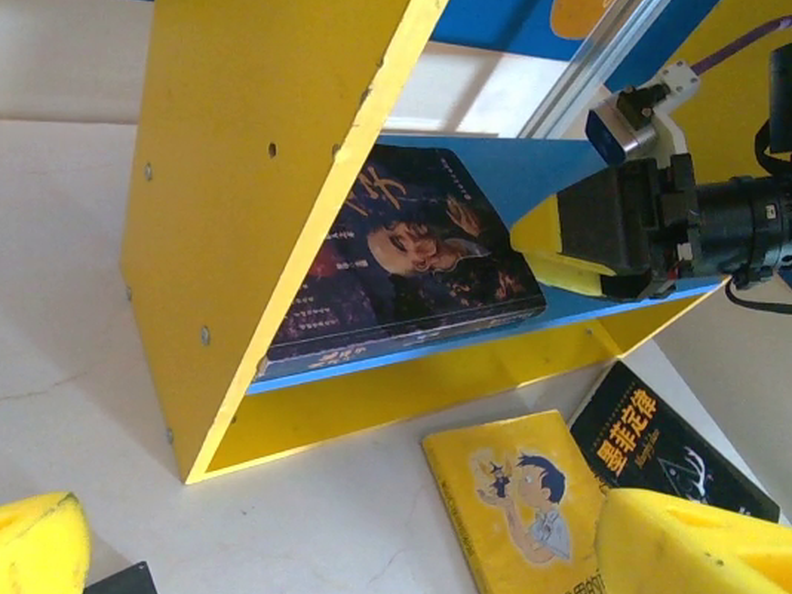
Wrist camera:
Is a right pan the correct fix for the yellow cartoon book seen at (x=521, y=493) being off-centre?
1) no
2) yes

2)

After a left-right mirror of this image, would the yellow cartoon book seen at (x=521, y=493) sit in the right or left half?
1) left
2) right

1)

